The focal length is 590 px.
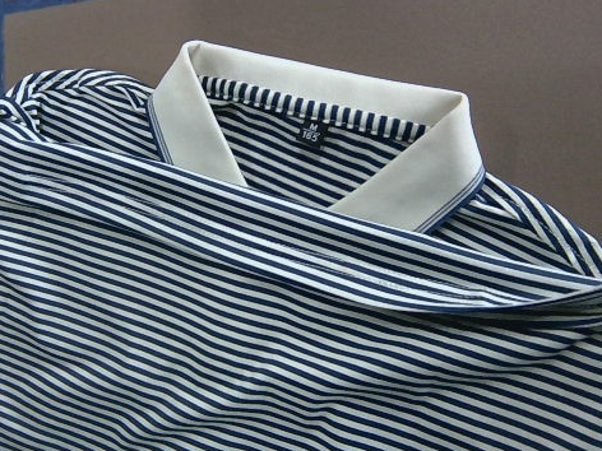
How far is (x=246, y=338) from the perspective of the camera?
0.313 m

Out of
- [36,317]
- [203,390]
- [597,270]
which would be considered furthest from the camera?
[36,317]

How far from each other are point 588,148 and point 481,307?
0.095m

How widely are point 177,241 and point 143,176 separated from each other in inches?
1.60

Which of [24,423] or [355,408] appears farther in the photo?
[24,423]

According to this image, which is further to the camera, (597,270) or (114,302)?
(114,302)

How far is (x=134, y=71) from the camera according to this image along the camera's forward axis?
1.136 feet

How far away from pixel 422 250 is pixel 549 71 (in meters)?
0.109

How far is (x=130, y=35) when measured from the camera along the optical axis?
0.347 meters

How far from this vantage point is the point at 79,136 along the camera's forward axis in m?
0.343

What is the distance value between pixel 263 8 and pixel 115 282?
0.582 feet

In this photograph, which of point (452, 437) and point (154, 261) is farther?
point (154, 261)

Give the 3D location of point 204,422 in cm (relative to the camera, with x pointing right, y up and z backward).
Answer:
(-5.2, -10.7, -32.1)

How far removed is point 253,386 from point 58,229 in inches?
5.75

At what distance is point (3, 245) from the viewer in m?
0.346

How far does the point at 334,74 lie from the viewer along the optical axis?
31.5cm

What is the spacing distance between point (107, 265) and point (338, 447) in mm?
161

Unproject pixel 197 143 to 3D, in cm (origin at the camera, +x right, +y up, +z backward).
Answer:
(-5.7, 4.5, -31.9)

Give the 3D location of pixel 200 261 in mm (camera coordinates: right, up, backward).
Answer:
(-55, -20, -319)

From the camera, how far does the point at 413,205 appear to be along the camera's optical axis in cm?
30.1

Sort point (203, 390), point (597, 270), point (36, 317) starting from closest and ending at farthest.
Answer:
point (597, 270) < point (203, 390) < point (36, 317)

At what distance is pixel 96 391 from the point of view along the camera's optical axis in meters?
0.329

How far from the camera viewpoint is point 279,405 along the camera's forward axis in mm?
312
